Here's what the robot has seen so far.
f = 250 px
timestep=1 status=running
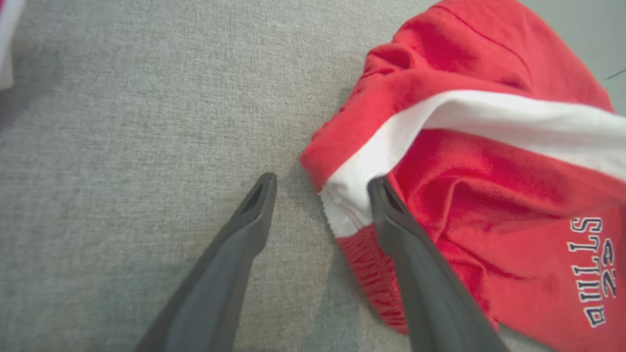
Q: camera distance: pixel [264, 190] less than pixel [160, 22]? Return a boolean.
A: true
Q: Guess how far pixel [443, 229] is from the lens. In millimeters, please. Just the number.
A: 110
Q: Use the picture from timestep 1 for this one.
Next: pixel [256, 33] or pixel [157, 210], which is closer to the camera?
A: pixel [157, 210]
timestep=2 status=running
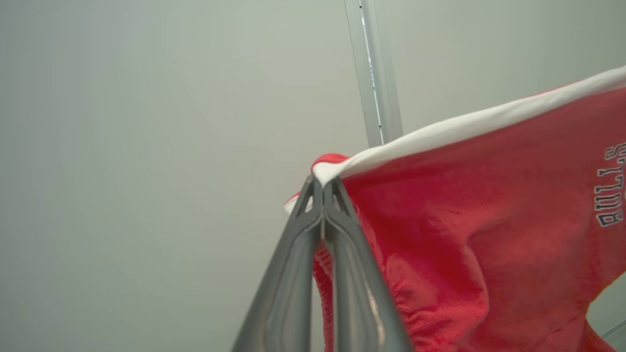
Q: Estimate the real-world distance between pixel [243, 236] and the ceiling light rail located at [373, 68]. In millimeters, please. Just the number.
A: 388
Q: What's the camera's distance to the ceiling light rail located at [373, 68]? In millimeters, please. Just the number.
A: 472
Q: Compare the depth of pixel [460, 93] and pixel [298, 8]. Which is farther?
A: pixel [460, 93]
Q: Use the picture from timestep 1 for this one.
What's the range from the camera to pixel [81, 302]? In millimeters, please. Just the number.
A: 76
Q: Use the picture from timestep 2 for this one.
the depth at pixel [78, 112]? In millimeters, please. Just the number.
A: 352
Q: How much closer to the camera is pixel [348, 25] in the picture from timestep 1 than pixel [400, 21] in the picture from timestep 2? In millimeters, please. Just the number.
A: 306
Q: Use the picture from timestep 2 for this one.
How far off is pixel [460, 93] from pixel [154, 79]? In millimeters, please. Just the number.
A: 579
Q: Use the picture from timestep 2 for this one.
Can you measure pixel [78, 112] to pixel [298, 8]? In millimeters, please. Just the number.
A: 392
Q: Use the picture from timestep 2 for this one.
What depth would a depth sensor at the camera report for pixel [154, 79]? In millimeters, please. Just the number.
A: 374
